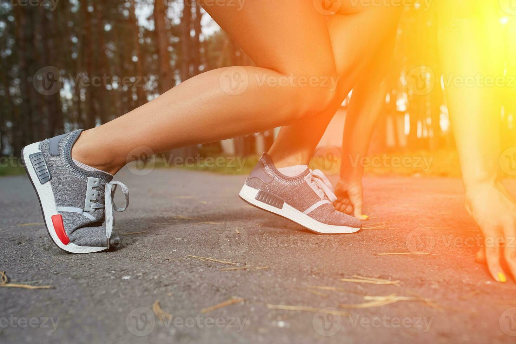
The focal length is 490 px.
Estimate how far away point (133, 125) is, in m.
0.863
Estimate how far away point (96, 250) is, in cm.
89.7
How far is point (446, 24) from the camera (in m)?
0.877
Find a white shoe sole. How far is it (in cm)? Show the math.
Pixel: (294, 214)
Endpoints: (239, 193), (356, 231)
Apparent size = √((356 - 239)² + (231 - 193)²) = 123 px
Actual size ≈ 25.0 cm
Distance from the camera = focal length · actual size / apparent size = 490 · 25.0 / 123 = 99.6 cm
